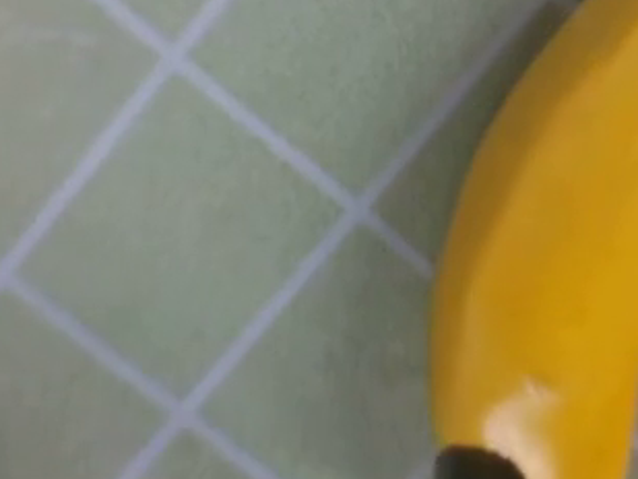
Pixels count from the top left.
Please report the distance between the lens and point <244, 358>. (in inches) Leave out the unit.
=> 8.7
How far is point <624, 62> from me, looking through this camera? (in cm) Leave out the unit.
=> 17.6
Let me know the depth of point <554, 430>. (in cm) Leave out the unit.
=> 18.8
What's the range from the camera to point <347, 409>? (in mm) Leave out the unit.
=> 222
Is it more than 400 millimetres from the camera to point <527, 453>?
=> No
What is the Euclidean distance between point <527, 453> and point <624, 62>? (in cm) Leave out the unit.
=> 6.0
